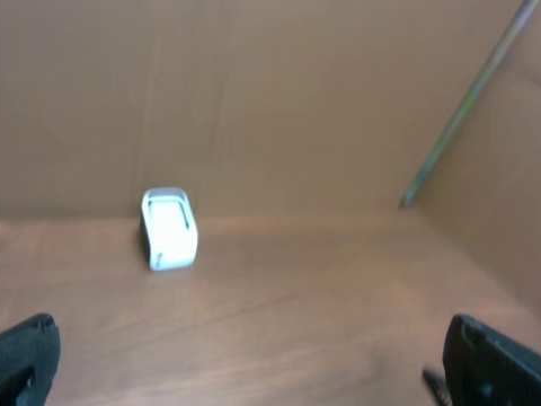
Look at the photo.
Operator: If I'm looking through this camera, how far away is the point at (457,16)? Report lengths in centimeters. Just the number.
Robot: 81.8
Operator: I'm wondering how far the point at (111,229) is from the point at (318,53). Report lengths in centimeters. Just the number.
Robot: 53.9
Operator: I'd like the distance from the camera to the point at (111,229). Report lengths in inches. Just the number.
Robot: 28.1
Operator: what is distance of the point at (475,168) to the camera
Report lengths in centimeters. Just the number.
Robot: 104.4
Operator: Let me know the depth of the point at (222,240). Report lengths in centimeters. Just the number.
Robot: 78.7
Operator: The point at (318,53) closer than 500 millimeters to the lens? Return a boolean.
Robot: false
